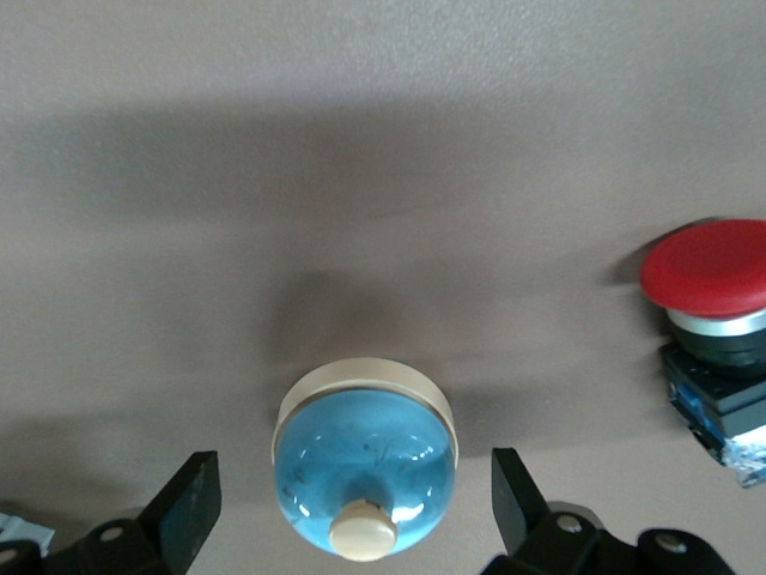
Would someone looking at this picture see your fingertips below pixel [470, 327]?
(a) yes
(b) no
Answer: (a) yes
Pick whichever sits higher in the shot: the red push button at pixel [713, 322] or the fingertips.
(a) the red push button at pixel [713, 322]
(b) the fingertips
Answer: (a) the red push button at pixel [713, 322]
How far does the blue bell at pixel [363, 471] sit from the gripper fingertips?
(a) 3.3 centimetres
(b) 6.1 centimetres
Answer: (a) 3.3 centimetres
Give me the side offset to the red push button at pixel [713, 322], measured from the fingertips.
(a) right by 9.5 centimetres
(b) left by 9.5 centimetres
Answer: (a) right by 9.5 centimetres
